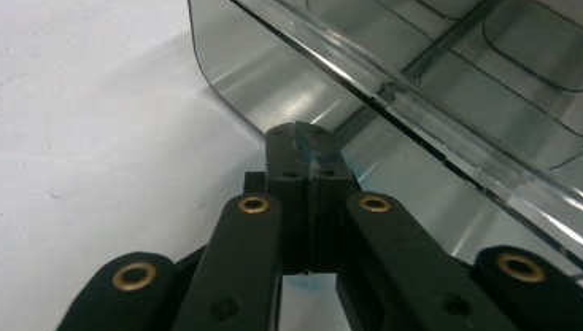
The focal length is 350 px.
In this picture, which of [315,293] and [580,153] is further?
[580,153]

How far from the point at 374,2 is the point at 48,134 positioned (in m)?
0.16

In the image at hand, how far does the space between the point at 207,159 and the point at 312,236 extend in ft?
0.17

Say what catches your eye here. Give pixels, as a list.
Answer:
- clear divided box (416, 80)

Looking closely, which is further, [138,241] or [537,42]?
[537,42]

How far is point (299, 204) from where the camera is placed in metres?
0.08

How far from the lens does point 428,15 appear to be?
17.9 centimetres

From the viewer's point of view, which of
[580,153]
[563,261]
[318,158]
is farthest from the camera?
[580,153]

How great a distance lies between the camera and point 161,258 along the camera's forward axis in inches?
2.50

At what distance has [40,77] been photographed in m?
0.12

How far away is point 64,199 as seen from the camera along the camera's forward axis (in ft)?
0.33

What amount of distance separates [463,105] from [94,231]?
5.79 inches

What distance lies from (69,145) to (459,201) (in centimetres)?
13.6

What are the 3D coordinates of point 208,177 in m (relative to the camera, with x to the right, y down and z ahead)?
(-0.028, 0.004, 0.114)

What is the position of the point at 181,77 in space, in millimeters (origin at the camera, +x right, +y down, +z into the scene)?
(-43, -34, 133)

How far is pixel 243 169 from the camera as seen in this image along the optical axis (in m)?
0.12

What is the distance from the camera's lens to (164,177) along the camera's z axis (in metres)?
0.11

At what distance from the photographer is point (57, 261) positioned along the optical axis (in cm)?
9.2
